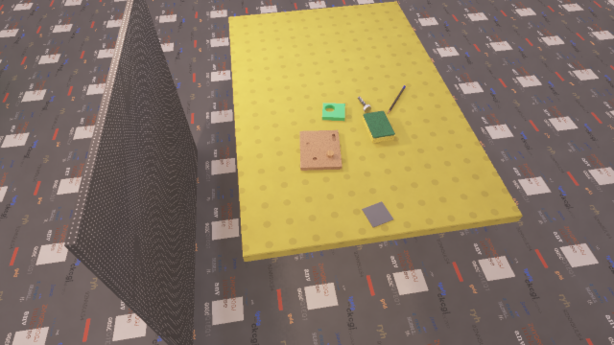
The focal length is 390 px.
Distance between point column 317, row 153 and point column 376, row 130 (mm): 180 millimeters
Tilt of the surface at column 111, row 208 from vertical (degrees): 0°
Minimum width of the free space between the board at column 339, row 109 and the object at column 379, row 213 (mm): 294 millimeters
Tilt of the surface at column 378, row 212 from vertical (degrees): 90°
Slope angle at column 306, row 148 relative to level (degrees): 1°
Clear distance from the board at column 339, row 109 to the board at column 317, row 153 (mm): 48 millimeters
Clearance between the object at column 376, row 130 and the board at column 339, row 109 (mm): 51 millimeters
